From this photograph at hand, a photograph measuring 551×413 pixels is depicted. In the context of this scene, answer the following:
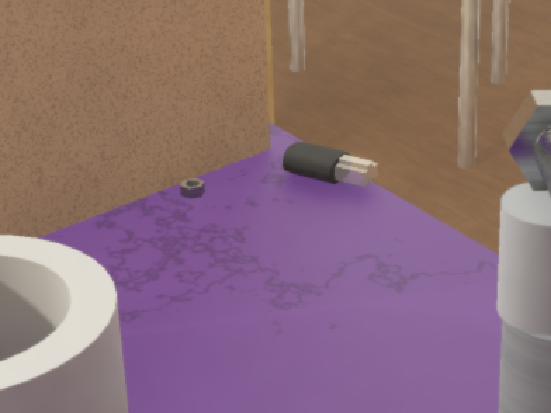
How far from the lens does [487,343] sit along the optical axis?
51.5cm

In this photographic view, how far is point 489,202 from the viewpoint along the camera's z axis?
221.3 cm

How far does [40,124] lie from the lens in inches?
23.09

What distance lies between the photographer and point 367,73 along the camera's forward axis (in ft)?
8.952

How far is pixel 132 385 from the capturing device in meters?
0.499

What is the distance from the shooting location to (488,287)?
0.552m

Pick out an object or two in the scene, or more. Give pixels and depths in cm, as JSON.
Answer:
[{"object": "plug", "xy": [328, 165], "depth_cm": 63.4}]

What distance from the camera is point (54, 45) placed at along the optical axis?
0.579 m

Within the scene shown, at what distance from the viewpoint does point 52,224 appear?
60.6 cm
